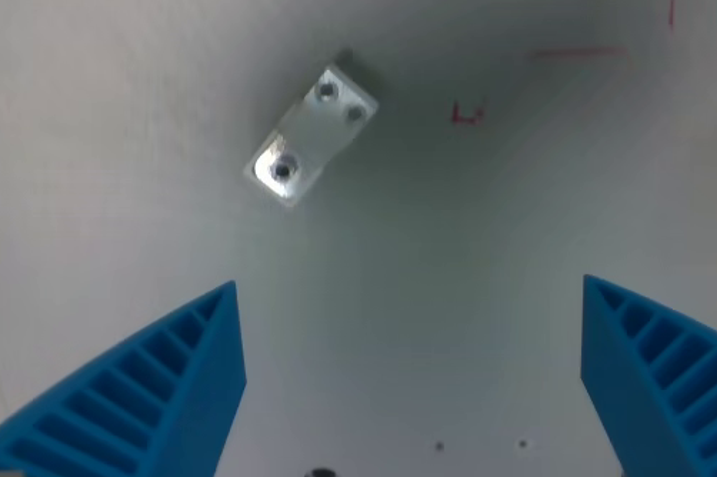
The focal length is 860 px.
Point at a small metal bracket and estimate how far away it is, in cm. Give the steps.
Location: (330, 116)
Edges: (285, 115), (333, 158)
Size in the image = √((333 − 285)² + (158 − 115)²) = 64 px
Actual size ≈ 2.2 cm
Depth = focal length × actual size ÷ size in the image = 860 × 2.2 ÷ 64 = 29.6 cm
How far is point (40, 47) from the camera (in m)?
0.31
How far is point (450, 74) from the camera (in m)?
0.31
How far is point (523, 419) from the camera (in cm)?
36.7
